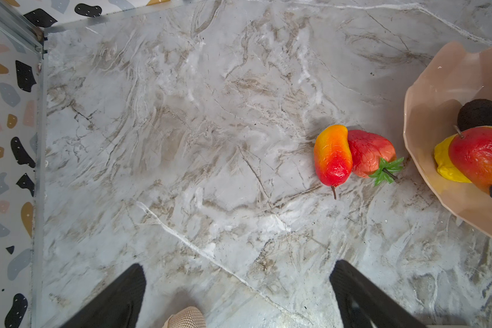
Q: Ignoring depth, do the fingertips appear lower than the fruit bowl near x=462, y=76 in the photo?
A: yes
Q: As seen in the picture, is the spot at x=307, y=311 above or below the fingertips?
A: below
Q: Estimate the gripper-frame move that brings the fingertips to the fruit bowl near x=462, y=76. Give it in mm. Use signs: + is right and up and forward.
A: 318, 63, 231
